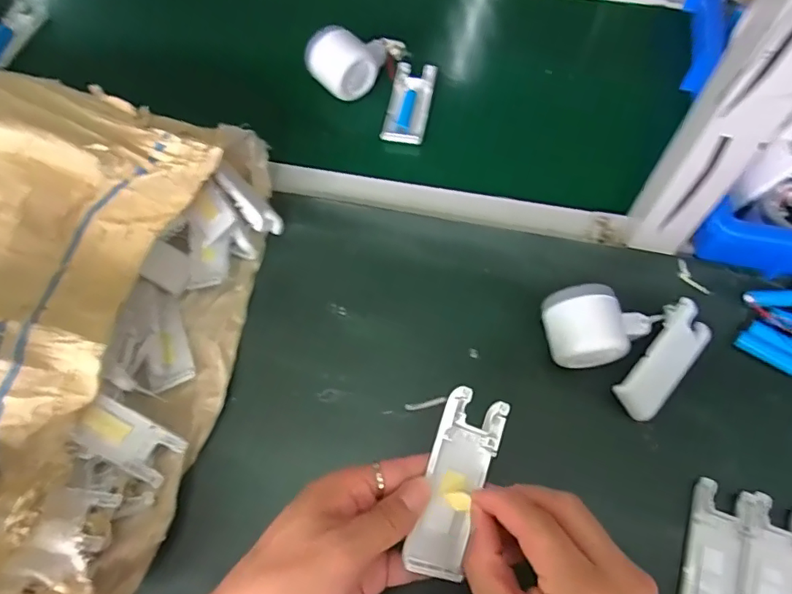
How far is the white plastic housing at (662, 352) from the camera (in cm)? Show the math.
Endpoints: (697, 307), (625, 410)
Real size ≈ 10.1 cm
Size in the image = √((697 − 625)² + (410 − 307)²) = 126 px
Focal length ≈ 530 px
Distance = focal length × real size ÷ size in the image = 530 × 10.1 ÷ 126 = 42.5 cm
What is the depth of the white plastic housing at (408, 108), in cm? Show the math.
Endpoints: (426, 64), (406, 144)
Real size ≈ 8.7 cm
Size in the image = √((426 − 406)² + (144 − 64)²) = 82 px
Distance = focal length × real size ÷ size in the image = 530 × 8.7 ÷ 82 = 56.2 cm
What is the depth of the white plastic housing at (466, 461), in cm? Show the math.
Endpoints: (471, 389), (420, 575)
Real size ≈ 11.4 cm
Size in the image = √((471 − 420)² + (575 − 389)²) = 193 px
Distance = focal length × real size ÷ size in the image = 530 × 11.4 ÷ 193 = 31.3 cm
